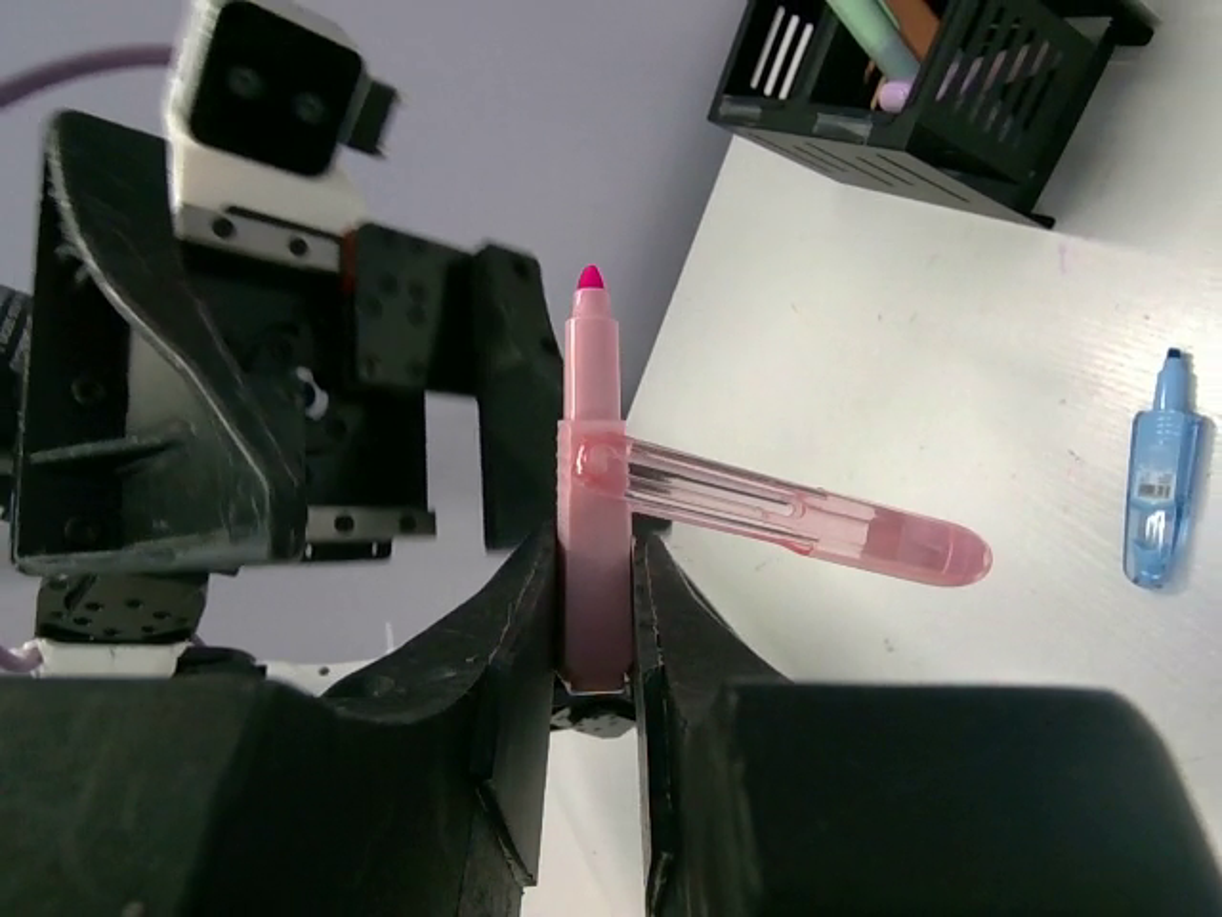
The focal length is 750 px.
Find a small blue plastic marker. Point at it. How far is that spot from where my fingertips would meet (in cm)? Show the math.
Where the fingertips would meet: pixel (598, 549), depth ≈ 14.9 cm
Small blue plastic marker: pixel (1165, 449), depth ≈ 34.3 cm
Ahead = object depth - fingertip depth = 34.3 - 14.9 = 19.4 cm
Right of the fingertips ≈ 25.5 cm
Down from the fingertips ≈ -2.1 cm
Total distance = √(ahead² + right² + down²) = √(19.4² + 25.5² + (-2.1)²) = 32.1 cm
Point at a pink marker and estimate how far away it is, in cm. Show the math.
Pixel: (592, 516)
Edges: (590, 266), (597, 692)
Size in the image = √((597 - 590)² + (692 - 266)²) = 426 px
Physical size ≈ 8.0 cm
Depth = focal length · physical size / size in the image = 750 · 8.0 / 426 = 14.1 cm
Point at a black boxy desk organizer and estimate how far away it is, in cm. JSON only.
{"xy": [1012, 71], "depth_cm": 37.3}
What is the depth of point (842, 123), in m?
0.390
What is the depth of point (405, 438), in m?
0.233
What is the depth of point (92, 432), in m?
0.158
